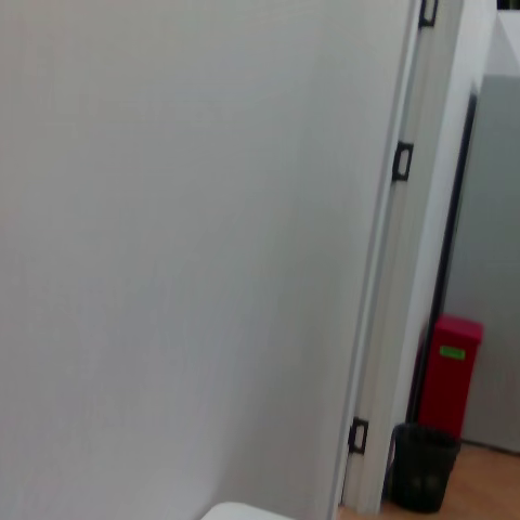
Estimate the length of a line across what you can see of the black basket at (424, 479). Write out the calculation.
Actual span ≈ 17.1 cm
Edge pixels: (393, 460), (447, 478)
Span in the image = √((447 − 393)² + (478 − 460)²) = 57 px
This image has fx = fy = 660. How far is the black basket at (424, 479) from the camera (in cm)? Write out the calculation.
Depth = focal length × actual span / span in the image = 660 × 17.1 / 57 = 198.0 cm
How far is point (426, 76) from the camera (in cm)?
177.1
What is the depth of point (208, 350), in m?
0.623
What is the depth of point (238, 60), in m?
0.562
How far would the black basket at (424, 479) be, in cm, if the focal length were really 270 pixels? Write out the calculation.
Depth = focal length × actual span / span in the image = 270 × 17.1 / 57 = 81.0 cm
